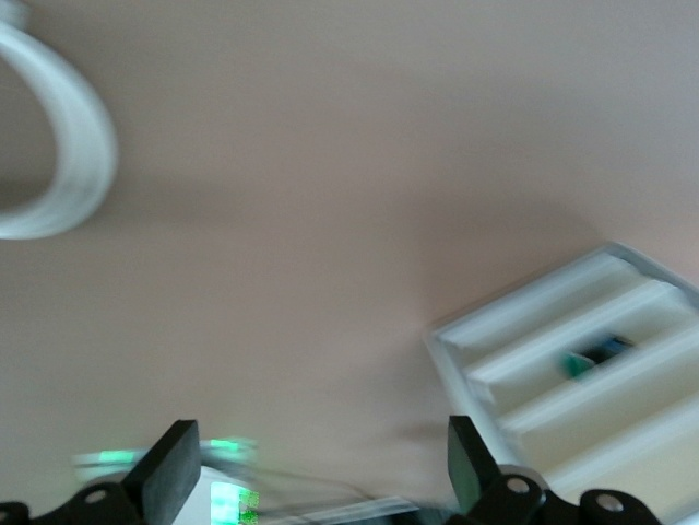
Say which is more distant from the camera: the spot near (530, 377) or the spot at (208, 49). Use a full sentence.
Looking at the spot near (530, 377) and the spot at (208, 49), the one further back is the spot near (530, 377).
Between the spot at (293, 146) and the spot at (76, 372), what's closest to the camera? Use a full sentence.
Of the spot at (293, 146) and the spot at (76, 372), the lower depth value goes to the spot at (293, 146).
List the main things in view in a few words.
White ridged tray, small dark and green item, white ring-shaped object, black gripper fingers, green-lit object
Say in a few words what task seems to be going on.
Possibly picking or sorting a small item in a tray
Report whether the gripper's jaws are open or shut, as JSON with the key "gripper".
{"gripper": "open"}
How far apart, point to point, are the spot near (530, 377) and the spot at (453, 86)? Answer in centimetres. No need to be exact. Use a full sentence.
The estimated distance from the spot at (453, 86) to the spot near (530, 377) is 32 cm.
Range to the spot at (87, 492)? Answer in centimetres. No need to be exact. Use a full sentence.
The camera is separated from the spot at (87, 492) by 10 cm.
